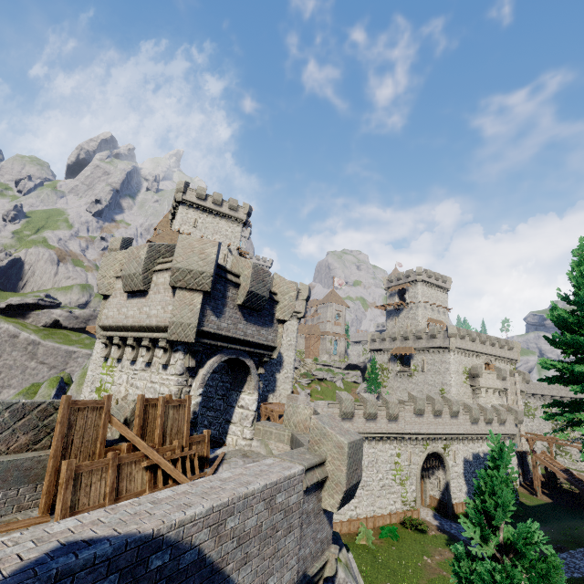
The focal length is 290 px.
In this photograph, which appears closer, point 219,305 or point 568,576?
point 219,305

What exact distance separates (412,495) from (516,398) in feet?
105

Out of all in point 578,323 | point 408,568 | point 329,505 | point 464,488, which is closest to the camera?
point 329,505

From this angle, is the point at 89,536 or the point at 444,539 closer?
the point at 89,536

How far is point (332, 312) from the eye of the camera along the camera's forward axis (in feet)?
261

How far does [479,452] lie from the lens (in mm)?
36688

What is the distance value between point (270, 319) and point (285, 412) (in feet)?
13.3

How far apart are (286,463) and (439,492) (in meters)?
36.7

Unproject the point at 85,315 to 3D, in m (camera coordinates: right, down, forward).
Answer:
(-45.17, 5.09, 63.81)

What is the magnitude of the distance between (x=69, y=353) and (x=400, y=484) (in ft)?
185

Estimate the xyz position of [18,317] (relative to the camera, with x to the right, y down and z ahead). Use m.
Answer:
(-53.11, 4.88, 56.75)

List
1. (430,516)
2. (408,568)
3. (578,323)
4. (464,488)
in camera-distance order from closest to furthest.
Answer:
(578,323)
(408,568)
(430,516)
(464,488)

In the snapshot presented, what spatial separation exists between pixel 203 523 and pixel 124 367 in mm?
8421

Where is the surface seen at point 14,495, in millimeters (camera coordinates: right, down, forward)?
(-5464, 4011, 5742)

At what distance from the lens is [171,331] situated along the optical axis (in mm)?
9625

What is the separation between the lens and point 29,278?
75500 millimetres

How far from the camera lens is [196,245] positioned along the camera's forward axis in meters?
10.1

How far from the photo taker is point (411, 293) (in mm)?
66562

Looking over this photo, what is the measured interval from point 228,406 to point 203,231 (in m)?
35.9

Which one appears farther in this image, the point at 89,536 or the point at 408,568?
the point at 408,568

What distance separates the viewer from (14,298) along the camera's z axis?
181ft

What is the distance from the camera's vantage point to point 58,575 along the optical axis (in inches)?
122

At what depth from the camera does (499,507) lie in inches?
303
